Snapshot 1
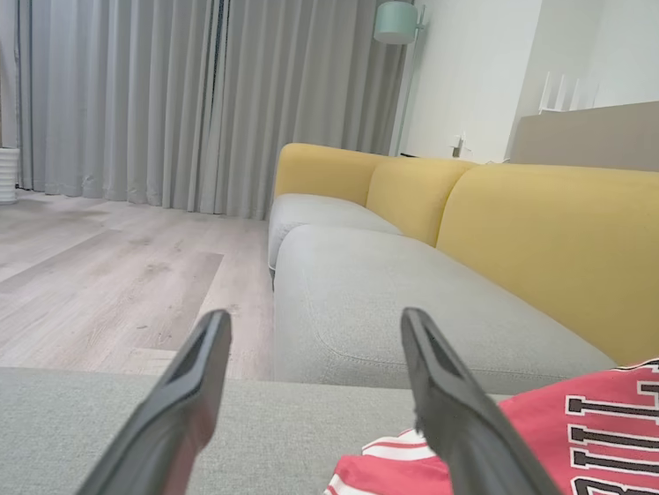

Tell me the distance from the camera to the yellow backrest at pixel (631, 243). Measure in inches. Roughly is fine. roughly 33 inches
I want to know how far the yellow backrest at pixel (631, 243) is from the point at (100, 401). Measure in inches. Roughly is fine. roughly 36 inches
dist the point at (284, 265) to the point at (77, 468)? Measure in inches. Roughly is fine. roughly 39 inches
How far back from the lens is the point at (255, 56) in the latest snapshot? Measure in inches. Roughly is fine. roughly 136 inches
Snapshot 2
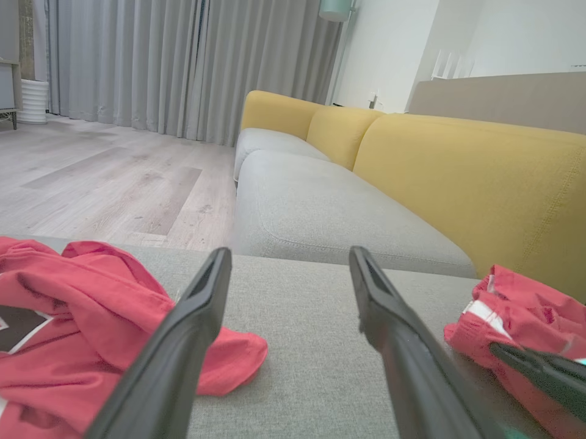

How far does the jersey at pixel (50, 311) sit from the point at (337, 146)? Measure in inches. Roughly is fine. roughly 74 inches
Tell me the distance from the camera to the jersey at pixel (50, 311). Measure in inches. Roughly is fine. roughly 7 inches
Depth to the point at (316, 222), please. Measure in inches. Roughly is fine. roughly 26 inches
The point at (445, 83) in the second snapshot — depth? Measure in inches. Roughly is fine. roughly 60 inches
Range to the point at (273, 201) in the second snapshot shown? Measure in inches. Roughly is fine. roughly 30 inches
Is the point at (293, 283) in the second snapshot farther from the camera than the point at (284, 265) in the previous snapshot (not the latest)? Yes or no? no
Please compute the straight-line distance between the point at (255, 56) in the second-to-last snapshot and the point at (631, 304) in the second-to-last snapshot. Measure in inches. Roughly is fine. roughly 129 inches
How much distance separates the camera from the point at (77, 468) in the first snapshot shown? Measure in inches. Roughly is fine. roughly 10 inches
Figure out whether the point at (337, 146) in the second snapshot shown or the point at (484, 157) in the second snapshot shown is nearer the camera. the point at (484, 157) in the second snapshot shown
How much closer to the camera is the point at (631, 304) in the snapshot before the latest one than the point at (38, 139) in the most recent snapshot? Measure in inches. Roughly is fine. 51 inches
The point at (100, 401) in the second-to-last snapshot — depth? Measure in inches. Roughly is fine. roughly 14 inches
